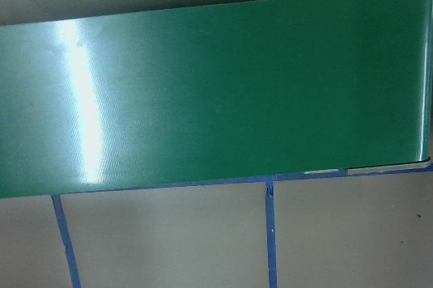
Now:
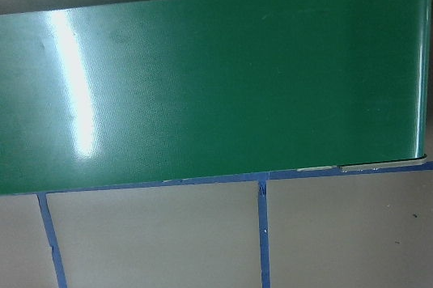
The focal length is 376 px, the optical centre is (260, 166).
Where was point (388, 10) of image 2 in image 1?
[394, 18]
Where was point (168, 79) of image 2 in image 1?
[179, 86]
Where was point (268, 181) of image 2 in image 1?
[275, 182]
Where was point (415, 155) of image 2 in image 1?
[419, 158]
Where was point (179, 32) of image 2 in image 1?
[190, 40]
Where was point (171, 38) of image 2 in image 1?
[182, 46]
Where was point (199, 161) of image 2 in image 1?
[209, 164]
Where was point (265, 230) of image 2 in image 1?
[273, 230]
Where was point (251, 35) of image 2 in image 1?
[260, 42]
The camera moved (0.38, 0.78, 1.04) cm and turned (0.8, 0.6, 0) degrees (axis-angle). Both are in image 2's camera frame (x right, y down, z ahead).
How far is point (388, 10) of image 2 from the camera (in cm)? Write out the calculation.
Same point in image 1: (394, 18)
Lens distortion: small
With the camera's turn undone = (394, 18) rotated by (-0.8, -0.6, 0) degrees = (389, 25)
Shift in y = 25 - 10 = 15 px
Pixels from centre = 25 - 166 = -141 px
Depth = (focal length · move down - pixels from centre · move ahead) / shift = (376 · 0.78 - (-141) · 1.04) / 15 = (293.28 - (-146.64)) / 15 = 439.92 / 15 = 29.3 cm
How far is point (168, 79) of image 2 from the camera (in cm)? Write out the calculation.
Same point in image 1: (179, 86)
Lens distortion: small
With the camera's turn undone = (179, 86) rotated by (-0.8, -0.6, 0) degrees = (175, 91)
Shift in y = 91 - 79 = 12 px
Pixels from centre = 91 - 166 = -75 px
Depth = (focal length · move down - pixels from centre · move ahead) / shift = (376 · 0.78 - (-75) · 1.04) / 12 = (293.28 - (-78)) / 12 = 371.28 / 12 = 30.9 cm
